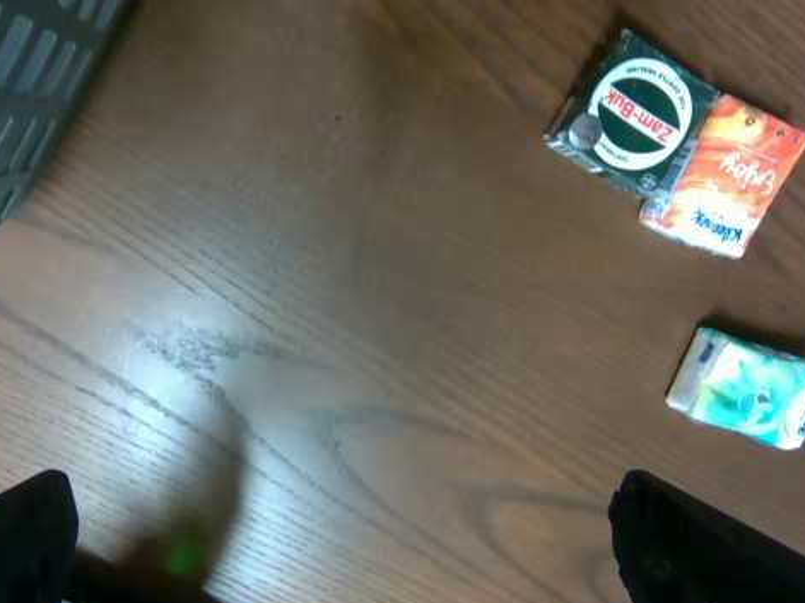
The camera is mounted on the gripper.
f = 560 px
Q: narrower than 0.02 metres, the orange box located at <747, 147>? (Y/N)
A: N
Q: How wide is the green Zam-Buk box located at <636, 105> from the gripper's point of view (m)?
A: 0.070 metres
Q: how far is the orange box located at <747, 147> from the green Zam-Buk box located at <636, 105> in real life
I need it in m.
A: 0.063 metres
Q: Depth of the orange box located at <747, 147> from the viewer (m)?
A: 0.287 metres
